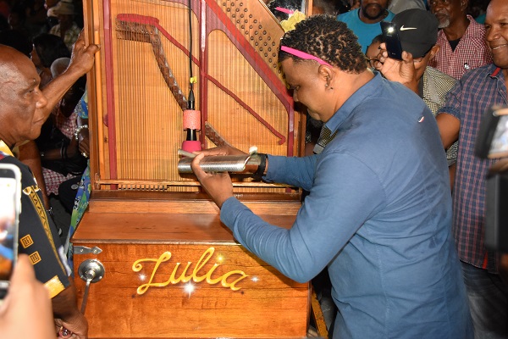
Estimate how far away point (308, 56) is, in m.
1.971
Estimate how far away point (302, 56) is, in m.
1.971
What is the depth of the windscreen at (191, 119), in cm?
206.0
